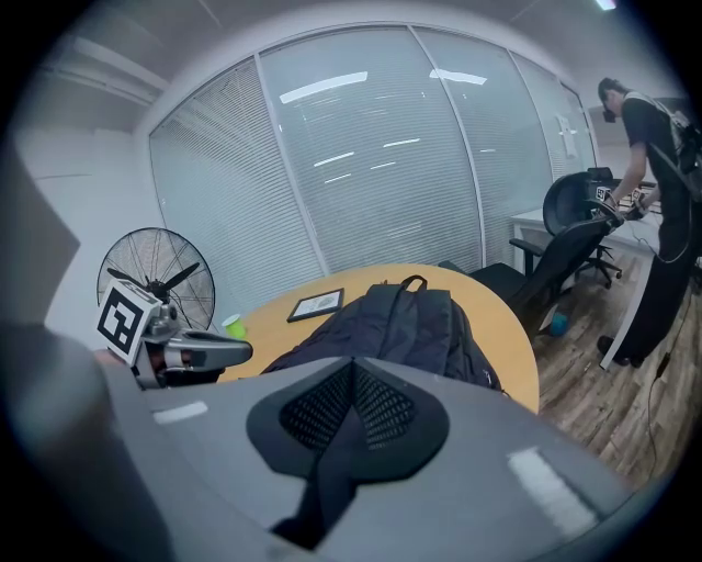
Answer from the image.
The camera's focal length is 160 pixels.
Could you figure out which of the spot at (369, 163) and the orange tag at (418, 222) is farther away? No orange tag in view
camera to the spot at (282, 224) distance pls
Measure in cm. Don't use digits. Ninety centimetres
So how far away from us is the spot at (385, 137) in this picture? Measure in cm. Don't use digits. Seventy-six centimetres
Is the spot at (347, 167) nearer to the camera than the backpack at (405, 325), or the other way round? The backpack at (405, 325)
